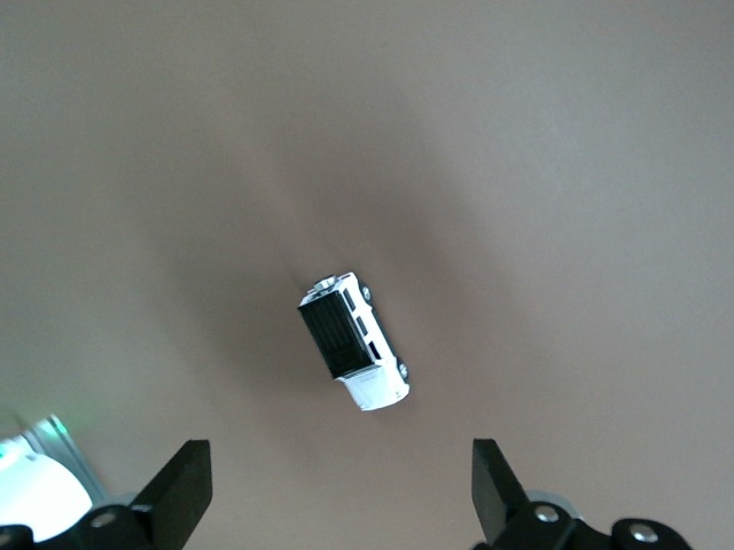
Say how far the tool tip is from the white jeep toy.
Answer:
20.8 centimeters.
